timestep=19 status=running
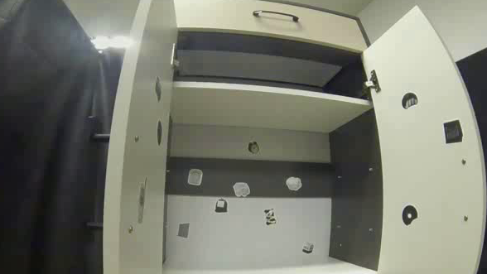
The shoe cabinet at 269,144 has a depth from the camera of 76 centimetres.
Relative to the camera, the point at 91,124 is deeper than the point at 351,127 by 28 centimetres.
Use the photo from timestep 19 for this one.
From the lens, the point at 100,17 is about 105 centimetres away.
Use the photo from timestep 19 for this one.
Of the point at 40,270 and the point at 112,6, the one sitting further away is the point at 112,6.
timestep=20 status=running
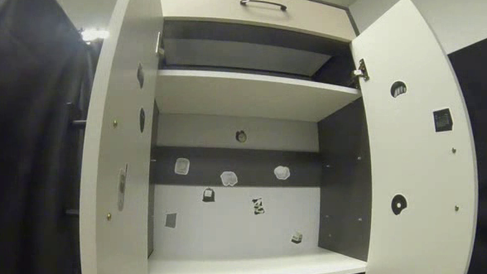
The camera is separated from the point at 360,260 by 50 centimetres.
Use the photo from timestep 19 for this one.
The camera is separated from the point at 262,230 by 70 centimetres.
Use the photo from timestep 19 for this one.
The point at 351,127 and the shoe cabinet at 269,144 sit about 24 centimetres from each other.
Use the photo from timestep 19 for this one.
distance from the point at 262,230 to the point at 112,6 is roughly 133 centimetres
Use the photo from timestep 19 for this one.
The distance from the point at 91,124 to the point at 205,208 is 65 centimetres.
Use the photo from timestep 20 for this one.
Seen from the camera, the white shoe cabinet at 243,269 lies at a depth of 48 centimetres.
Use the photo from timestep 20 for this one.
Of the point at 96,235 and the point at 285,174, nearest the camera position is the point at 96,235.
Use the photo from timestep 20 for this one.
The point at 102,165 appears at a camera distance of 19 centimetres.
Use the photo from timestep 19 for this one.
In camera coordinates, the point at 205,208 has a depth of 69 centimetres.
